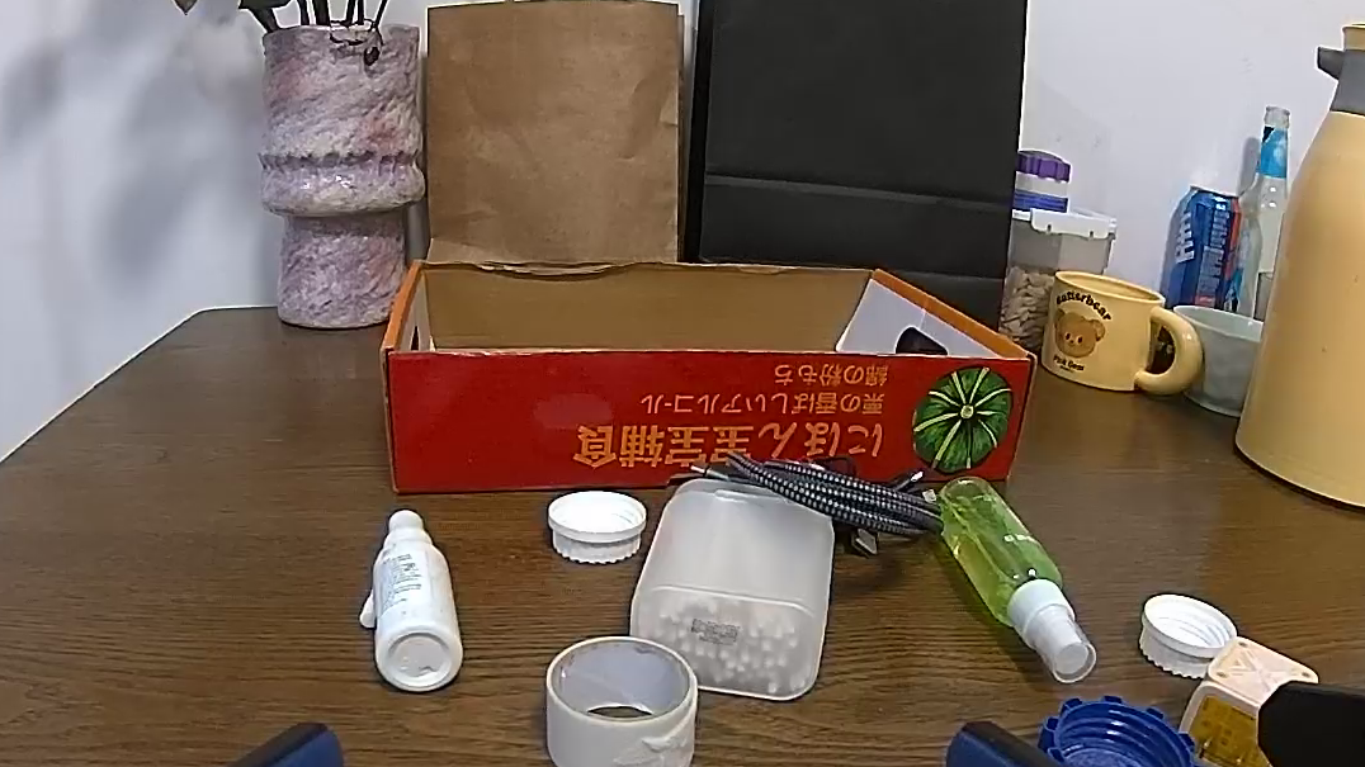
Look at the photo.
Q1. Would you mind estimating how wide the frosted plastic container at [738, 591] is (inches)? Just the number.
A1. 2.4

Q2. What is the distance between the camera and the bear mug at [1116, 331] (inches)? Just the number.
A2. 26.1

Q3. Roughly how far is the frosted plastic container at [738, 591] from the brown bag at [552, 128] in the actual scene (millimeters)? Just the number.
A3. 527

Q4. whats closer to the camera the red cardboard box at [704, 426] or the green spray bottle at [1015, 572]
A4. green spray bottle

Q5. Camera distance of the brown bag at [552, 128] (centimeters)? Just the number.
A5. 70.5

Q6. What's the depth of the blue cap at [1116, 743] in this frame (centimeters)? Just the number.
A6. 26.7

